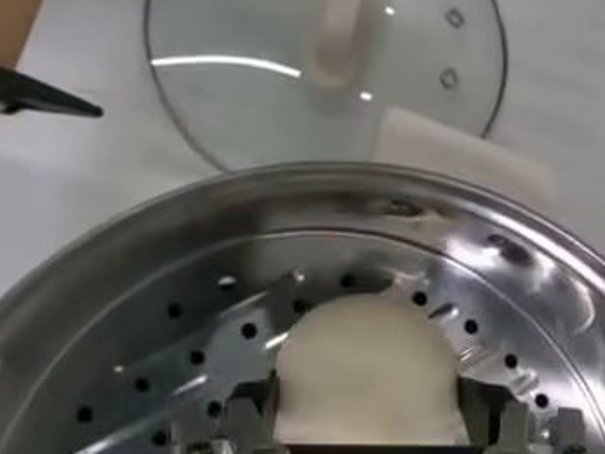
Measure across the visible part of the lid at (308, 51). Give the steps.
Real span ≈ 28.1 cm
Endpoints: (148, 51), (505, 51)
Apparent span = 505 - 148 = 357 px
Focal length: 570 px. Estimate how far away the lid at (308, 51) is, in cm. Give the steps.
Depth = focal length · real span / apparent span = 570 · 28.1 / 357 = 44.9 cm
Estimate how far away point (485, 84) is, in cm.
45.5
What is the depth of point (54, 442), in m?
0.228
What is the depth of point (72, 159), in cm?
40.2
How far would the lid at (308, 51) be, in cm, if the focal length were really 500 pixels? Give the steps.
Depth = focal length · real span / apparent span = 500 · 28.1 / 357 = 39.4 cm
